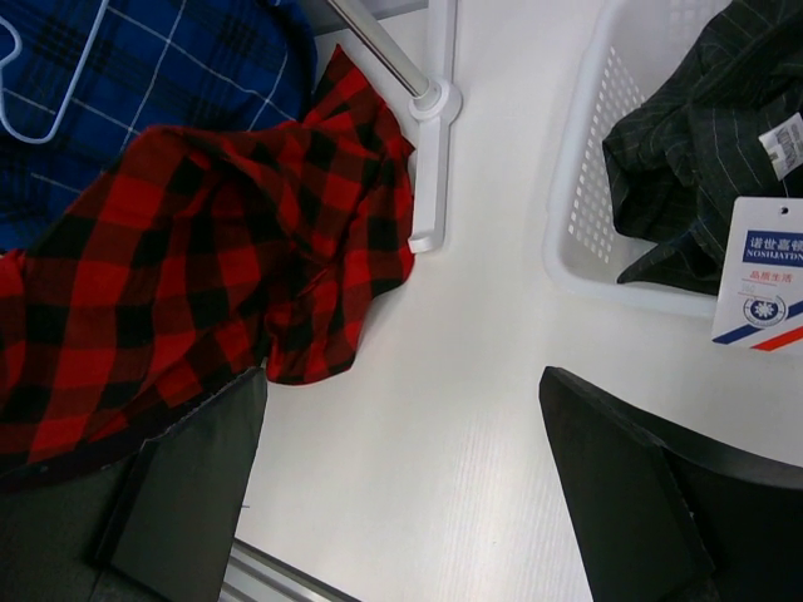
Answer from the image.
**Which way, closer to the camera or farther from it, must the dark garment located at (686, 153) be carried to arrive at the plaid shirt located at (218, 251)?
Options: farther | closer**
farther

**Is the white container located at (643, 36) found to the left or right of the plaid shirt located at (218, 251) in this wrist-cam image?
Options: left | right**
right

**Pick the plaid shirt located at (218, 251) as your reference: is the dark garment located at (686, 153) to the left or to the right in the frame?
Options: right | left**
right

